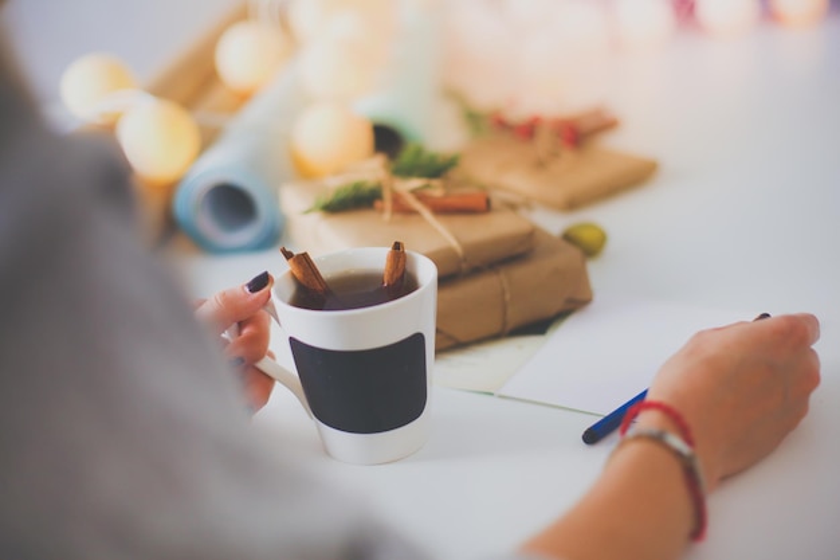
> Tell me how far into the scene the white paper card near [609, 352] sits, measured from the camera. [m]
0.773
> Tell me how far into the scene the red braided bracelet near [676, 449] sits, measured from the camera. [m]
0.606
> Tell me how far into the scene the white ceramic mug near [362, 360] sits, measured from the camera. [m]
0.655
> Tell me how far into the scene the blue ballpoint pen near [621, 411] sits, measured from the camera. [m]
0.695
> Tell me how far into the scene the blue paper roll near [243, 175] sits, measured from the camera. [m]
0.951
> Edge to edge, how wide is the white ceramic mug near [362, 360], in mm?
86
